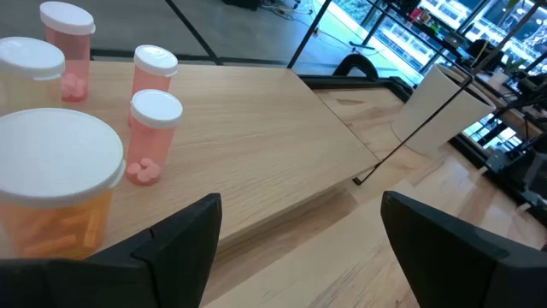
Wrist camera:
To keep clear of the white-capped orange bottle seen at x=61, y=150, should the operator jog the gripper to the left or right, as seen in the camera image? right
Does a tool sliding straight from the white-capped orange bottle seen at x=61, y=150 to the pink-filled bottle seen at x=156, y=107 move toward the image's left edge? no
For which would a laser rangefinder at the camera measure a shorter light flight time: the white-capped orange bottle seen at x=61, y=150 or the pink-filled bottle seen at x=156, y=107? the white-capped orange bottle
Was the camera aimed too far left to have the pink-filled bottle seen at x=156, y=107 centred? no
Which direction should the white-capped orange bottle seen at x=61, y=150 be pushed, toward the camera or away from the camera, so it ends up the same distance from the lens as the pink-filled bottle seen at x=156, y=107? away from the camera
